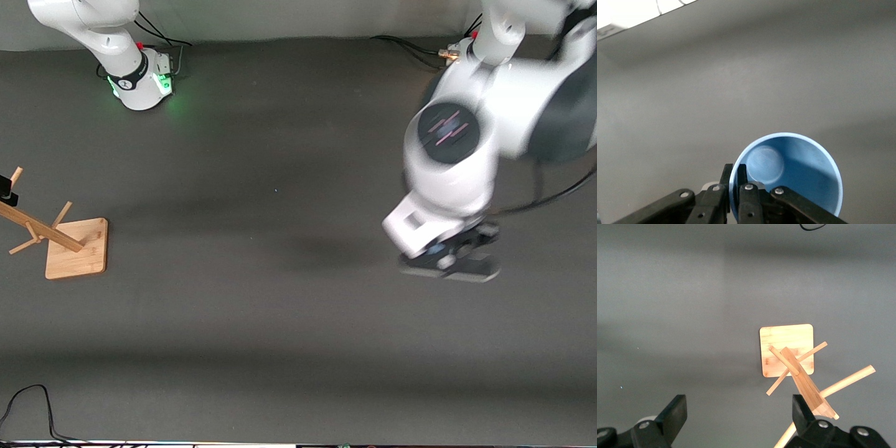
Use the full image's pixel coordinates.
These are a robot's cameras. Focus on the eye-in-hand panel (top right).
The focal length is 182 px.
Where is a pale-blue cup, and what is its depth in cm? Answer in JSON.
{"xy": [793, 177], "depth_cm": 19.4}
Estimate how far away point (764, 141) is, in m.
0.205
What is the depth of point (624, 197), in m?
0.759
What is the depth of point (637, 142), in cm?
69.5
